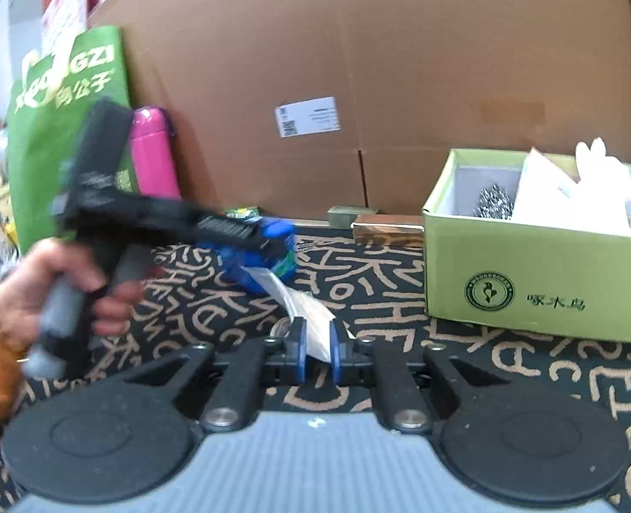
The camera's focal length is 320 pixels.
Input: which of the steel scourer @ 494,200 and the green box @ 530,269 does the camera see from farther away
Output: the steel scourer
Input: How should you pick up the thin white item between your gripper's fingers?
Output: Pinch it gently so it doesn't crumple or tear.
Input: How much is the distance from the green box @ 530,269 to the steel scourer @ 494,200? Measure in m.
Output: 0.113 m
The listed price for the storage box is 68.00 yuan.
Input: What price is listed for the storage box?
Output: The storage box is listed at 68.00 yuan.
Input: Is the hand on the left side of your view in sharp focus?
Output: No, the hand and the black device it holds look blurry.
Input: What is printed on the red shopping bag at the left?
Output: The bag is green, with white lettering.
